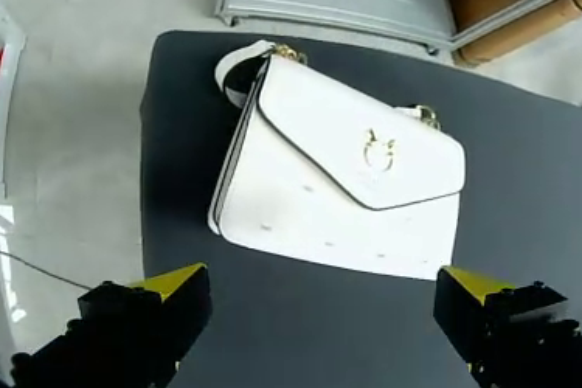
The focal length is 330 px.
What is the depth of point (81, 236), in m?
0.804
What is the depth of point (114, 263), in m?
0.835
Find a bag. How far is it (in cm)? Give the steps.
Pixel: (339, 185)
Edges: (319, 262), (374, 97)
Span in pixels = √((374 − 319)² + (262 − 97)²) = 174 px
True span ≈ 12.8 cm
Depth = focal length × true span ÷ span in pixels = 330 × 12.8 ÷ 174 = 24.3 cm
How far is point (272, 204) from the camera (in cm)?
20.1
